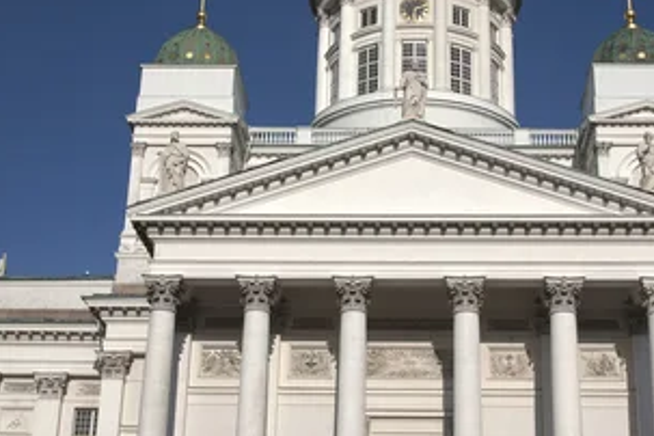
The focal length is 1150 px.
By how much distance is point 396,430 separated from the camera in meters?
32.5

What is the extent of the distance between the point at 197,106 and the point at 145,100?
2381 millimetres

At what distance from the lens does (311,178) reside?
1233 inches

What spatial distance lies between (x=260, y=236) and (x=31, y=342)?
14837 mm

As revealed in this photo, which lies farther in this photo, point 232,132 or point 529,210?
point 232,132

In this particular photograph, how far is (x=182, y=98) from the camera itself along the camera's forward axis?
43.3m

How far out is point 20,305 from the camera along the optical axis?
4359 cm

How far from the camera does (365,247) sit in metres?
30.7

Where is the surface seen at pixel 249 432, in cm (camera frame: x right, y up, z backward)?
(-194, -539, -2910)

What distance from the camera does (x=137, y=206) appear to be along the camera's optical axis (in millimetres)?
31061

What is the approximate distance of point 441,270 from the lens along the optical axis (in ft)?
99.3

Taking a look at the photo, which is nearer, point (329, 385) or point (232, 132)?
point (329, 385)

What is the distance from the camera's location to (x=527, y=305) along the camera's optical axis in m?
32.5

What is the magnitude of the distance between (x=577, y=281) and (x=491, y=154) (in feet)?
13.4

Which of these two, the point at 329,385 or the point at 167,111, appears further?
the point at 167,111

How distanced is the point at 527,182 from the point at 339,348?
6.74 meters

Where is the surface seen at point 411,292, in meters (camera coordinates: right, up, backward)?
(2.37, -2.09, -32.20)

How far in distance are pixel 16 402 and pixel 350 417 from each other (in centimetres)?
1756

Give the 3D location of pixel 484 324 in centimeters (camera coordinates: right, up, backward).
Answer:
(455, -308, -3302)

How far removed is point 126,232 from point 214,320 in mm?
8585

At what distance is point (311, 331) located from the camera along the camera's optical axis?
33.2 meters
